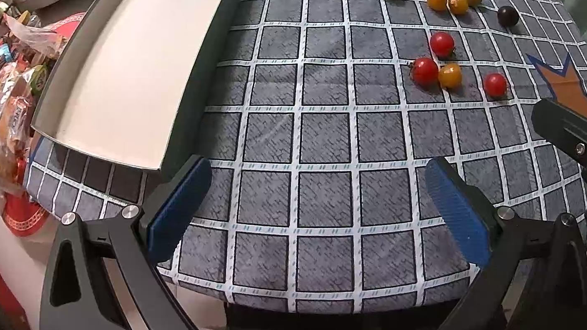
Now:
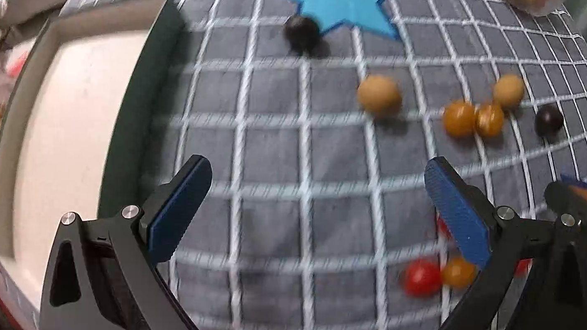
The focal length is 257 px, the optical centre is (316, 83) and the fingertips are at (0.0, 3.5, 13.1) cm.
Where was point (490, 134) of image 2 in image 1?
[460, 12]
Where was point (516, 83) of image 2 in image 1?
out of view
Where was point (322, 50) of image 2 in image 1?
out of view
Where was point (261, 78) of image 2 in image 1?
out of view
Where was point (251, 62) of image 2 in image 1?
out of view
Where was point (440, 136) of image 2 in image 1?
[426, 10]
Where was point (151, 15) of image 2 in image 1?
out of view
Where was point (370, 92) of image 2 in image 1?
out of view
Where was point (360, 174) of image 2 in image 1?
[379, 19]
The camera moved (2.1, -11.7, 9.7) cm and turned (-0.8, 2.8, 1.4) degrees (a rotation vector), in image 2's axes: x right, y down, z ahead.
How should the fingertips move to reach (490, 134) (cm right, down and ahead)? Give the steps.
In image 1: (460, 12)
Lens distortion: too large to triangulate
Depth by eye ≈ 13.7 cm
Right of the camera ≈ 11.3 cm
Down from the camera ≈ 3.3 cm
From the fingertips = (right, down, depth) - fingertips = (11.3, 3.3, 13.7) - (0.0, 3.5, 13.1) = (11.3, -0.2, 0.6) cm
Is that point where the fingertips would close? no
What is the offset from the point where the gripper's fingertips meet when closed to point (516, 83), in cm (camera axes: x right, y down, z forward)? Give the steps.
In image 1: out of view, so can't triangulate
Depth by eye ≈ 14.4 cm
Right of the camera ≈ 14.4 cm
Down from the camera ≈ 0.0 cm
From the fingertips = (right, down, depth) - fingertips = (14.4, 0.0, 14.4) - (0.0, 3.5, 13.1) = (14.4, -3.5, 1.3) cm
Is that point where the fingertips would close? no
